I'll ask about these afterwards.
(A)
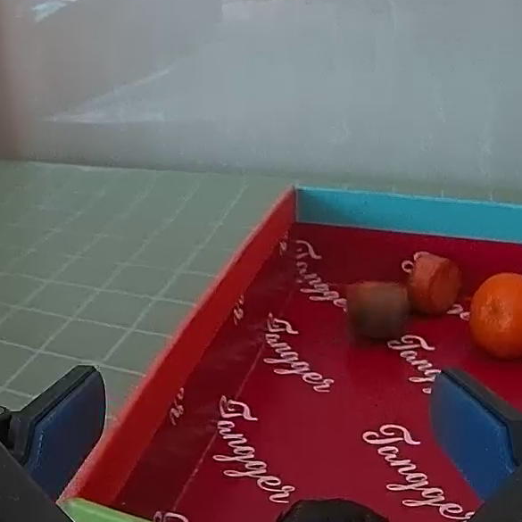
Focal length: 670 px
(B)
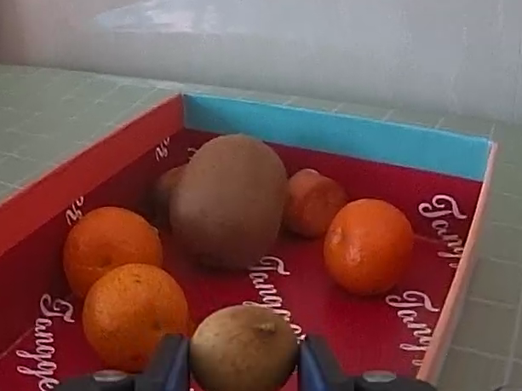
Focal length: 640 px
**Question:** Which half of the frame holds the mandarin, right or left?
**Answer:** Left.

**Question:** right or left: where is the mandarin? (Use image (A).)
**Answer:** Right.

